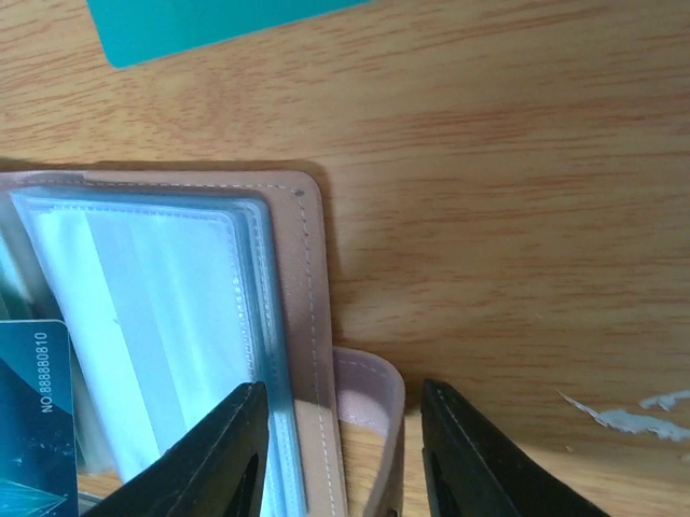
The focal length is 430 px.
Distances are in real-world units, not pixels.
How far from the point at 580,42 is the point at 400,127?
2.9 centimetres

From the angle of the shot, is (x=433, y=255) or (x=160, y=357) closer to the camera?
(x=433, y=255)

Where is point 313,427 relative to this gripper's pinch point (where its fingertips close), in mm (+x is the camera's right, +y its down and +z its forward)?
(-8, 10, 12)

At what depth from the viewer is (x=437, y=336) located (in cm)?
8.8

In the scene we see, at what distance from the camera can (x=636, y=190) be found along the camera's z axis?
2.59 inches

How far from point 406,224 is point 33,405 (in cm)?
12.2

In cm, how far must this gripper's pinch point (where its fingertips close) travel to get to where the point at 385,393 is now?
1.0

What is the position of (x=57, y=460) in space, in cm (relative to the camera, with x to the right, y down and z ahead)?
(-8.7, 6.3, 12.8)

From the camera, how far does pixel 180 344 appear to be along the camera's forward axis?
4.22 inches

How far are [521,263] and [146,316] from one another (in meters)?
0.089

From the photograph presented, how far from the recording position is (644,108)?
6.1cm

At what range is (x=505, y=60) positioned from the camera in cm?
6.5

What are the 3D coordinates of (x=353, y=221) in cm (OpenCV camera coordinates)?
(0.2, -0.7, 8.4)

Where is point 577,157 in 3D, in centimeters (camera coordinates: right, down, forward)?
(3.7, -1.6, 6.7)

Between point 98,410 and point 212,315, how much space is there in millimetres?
68

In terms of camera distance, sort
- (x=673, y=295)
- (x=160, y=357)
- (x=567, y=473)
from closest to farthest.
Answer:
1. (x=673, y=295)
2. (x=567, y=473)
3. (x=160, y=357)

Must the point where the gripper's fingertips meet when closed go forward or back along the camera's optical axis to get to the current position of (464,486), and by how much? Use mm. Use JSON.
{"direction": "back", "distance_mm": 27}

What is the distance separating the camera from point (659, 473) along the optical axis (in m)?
0.084

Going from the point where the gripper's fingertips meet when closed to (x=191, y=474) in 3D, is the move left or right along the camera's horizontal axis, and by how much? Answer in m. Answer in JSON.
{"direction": "left", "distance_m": 0.021}

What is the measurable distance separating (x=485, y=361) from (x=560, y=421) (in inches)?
0.79

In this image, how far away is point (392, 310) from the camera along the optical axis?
0.089 m

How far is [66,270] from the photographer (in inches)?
4.27

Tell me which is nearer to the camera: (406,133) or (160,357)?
(406,133)

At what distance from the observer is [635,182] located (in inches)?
2.58

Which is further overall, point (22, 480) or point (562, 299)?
point (22, 480)

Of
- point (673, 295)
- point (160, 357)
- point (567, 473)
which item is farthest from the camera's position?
point (160, 357)
